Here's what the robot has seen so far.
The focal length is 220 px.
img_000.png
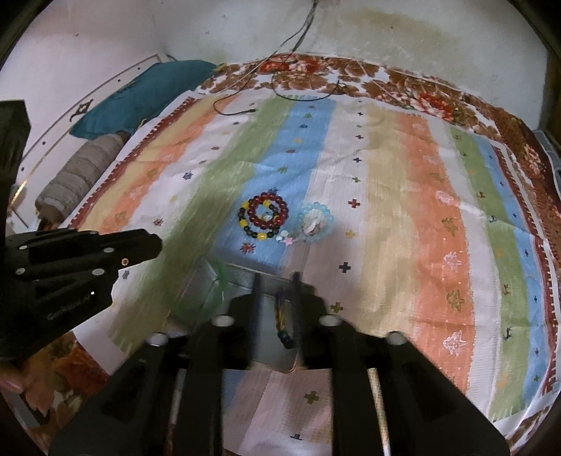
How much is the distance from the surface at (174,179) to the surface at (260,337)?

0.358 m.

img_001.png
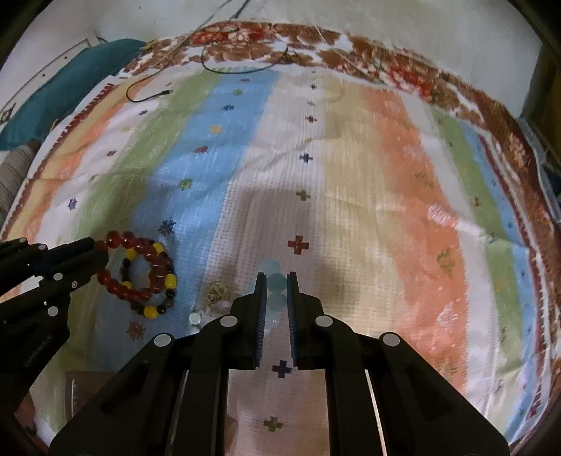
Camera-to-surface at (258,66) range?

0.421 m.

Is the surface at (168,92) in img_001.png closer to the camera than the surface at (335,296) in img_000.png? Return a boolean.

False

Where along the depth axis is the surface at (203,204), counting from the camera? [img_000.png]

0.370 m.

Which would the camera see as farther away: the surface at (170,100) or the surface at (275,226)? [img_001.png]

The surface at (170,100).

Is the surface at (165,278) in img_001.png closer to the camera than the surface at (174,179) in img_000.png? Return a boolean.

True

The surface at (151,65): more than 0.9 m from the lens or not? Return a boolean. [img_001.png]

False

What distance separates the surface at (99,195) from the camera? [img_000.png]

0.435 m.

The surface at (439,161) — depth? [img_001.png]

0.303 m.

